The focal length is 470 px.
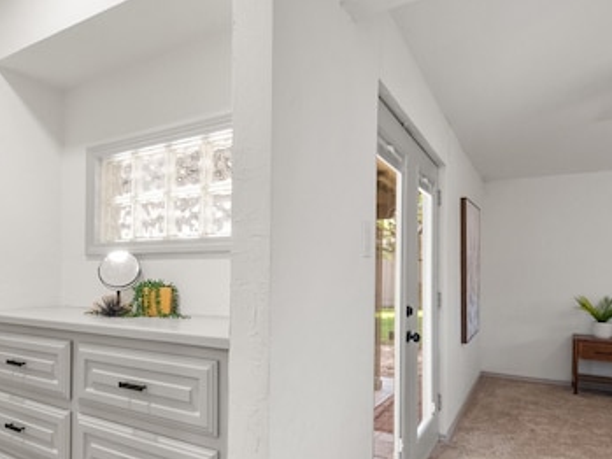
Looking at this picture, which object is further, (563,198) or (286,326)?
(563,198)

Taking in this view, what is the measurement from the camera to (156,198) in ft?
6.75

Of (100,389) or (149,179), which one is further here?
(149,179)

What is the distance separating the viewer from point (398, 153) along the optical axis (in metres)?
2.45

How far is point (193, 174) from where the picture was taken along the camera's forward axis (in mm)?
1988

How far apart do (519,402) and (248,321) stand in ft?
14.2

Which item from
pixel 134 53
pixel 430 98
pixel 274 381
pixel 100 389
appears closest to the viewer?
pixel 274 381

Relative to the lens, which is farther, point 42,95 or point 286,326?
point 42,95

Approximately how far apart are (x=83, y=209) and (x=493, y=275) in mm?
4877

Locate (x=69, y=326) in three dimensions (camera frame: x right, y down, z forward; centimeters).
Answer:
(-81, 33, 145)

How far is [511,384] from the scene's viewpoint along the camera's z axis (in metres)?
5.36

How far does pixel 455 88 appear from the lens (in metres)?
3.09

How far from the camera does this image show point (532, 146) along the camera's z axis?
14.9ft

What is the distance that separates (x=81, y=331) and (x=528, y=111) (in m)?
3.28

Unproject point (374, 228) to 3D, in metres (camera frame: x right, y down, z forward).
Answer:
(0.24, 0.01, 1.85)

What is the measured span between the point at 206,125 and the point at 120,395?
1.11 meters

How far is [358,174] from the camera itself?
168 centimetres

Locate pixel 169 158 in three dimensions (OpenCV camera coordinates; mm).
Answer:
(-621, -313, 2055)

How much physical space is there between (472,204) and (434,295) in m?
1.64

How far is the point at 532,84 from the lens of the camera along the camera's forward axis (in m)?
3.13

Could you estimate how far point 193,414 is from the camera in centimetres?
123

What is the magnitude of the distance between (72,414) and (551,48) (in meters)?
2.74

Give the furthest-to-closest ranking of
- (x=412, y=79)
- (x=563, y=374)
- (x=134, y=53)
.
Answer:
(x=563, y=374) > (x=412, y=79) > (x=134, y=53)
